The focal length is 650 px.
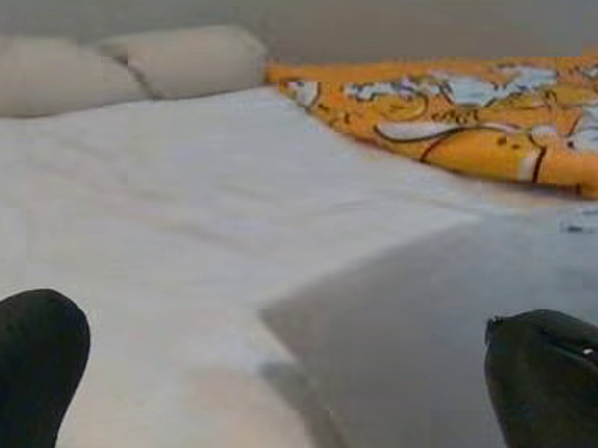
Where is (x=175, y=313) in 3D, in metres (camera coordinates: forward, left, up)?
(0.531, 0.103, -0.075)

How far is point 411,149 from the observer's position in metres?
0.893

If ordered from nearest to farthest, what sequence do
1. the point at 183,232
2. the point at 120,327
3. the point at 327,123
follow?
1. the point at 120,327
2. the point at 183,232
3. the point at 327,123

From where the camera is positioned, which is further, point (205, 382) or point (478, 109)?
point (478, 109)

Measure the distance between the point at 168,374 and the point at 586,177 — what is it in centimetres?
54.2

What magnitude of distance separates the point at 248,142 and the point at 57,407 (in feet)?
2.866

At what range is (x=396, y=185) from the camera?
32.21 inches

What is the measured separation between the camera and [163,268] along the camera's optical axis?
60.1cm

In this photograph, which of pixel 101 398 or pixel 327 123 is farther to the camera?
pixel 327 123

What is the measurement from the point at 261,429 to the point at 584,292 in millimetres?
214

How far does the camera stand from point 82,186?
30.94 inches

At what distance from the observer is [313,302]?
0.394m

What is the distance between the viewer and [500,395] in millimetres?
99

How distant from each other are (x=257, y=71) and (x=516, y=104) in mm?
463

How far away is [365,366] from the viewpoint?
0.326 metres

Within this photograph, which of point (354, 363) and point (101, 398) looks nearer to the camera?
point (354, 363)

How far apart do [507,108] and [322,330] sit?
2.670 ft

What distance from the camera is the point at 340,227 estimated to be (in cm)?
69.8

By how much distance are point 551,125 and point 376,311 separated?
2.469 feet

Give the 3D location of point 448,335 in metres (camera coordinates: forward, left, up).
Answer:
(0.301, -0.068, -0.052)

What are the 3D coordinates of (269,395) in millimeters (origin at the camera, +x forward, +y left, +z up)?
(439, 21, -119)

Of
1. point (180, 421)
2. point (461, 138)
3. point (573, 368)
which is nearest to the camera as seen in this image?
point (573, 368)

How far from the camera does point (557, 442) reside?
84 millimetres
